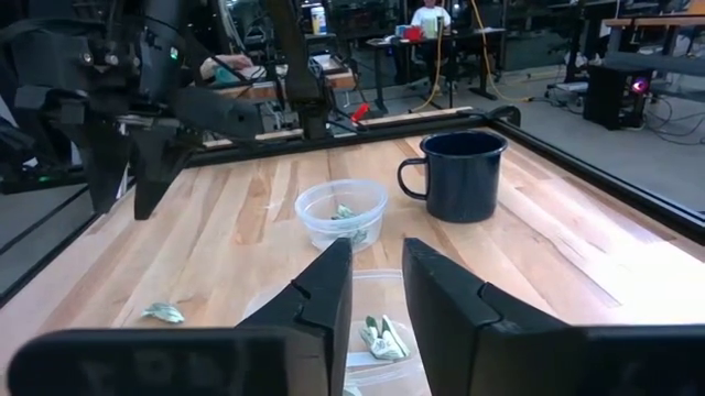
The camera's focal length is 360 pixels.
Measured point to point, the surface at (187,264) and the surface at (260,217) are 4.8 inches apart.
From the surface at (456,234) to the surface at (153,97) it is 13.1 inches.
Along the viewing axis, the surface at (456,234) lies beyond the surface at (153,97) by 5.7 inches.
